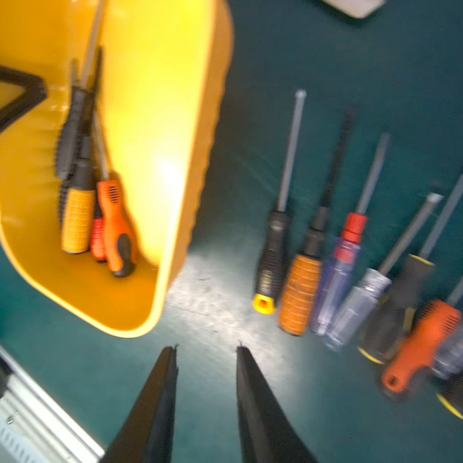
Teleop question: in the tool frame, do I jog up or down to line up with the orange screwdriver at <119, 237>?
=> Down
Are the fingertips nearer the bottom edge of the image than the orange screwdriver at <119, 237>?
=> Yes
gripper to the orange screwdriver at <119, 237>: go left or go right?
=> Left
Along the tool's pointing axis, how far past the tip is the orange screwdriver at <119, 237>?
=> 14.4 centimetres
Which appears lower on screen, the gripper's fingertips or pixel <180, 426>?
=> Pixel <180, 426>
